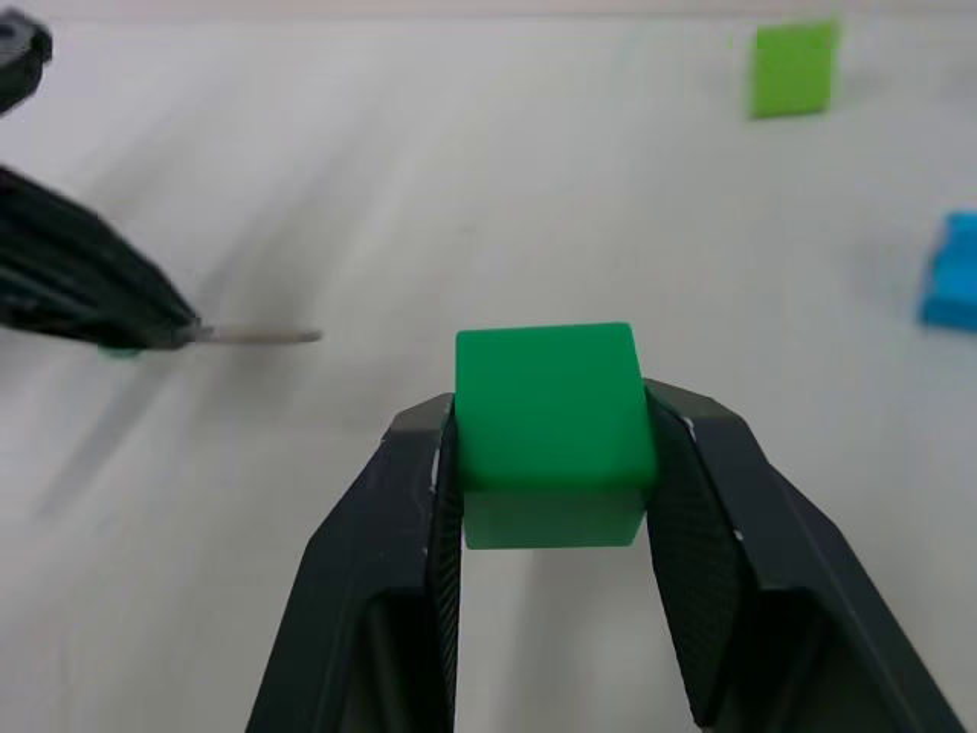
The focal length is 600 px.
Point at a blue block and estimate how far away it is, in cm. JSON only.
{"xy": [951, 283], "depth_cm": 16.3}
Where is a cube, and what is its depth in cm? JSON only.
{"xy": [557, 466], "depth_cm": 8.0}
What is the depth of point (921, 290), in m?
0.179
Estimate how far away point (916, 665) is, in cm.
5.5
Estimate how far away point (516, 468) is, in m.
0.081
